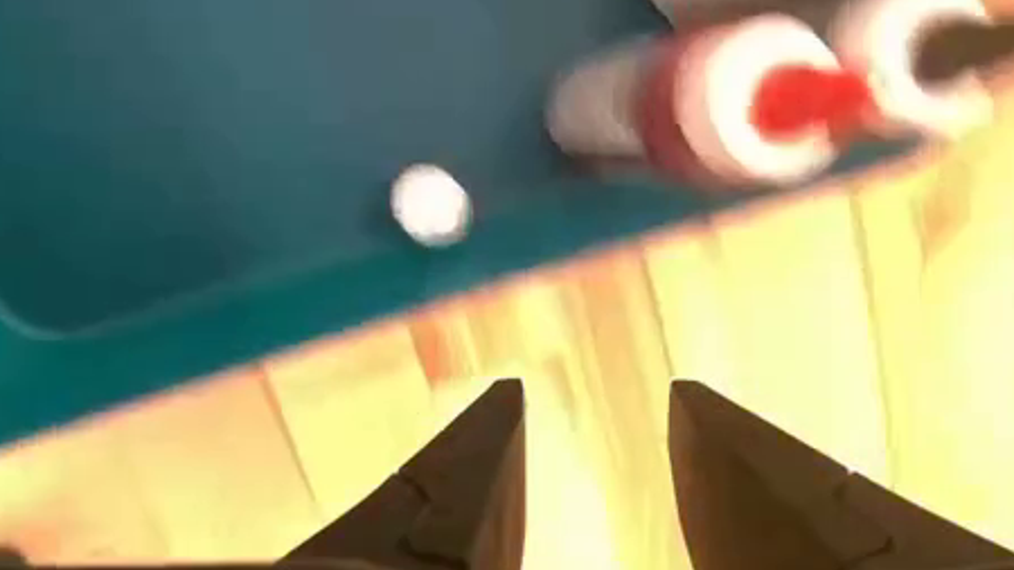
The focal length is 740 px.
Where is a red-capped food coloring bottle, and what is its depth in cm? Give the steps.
Position in the image: (728, 104)
Edges: (710, 30), (710, 183)
Size in the image = 183 - 30 = 153 px
Real size ≈ 3.0 cm
Depth = focal length × real size / size in the image = 740 × 3.0 / 153 = 14.5 cm
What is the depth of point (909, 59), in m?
0.14
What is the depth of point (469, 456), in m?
0.08
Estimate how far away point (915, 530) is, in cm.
6.3
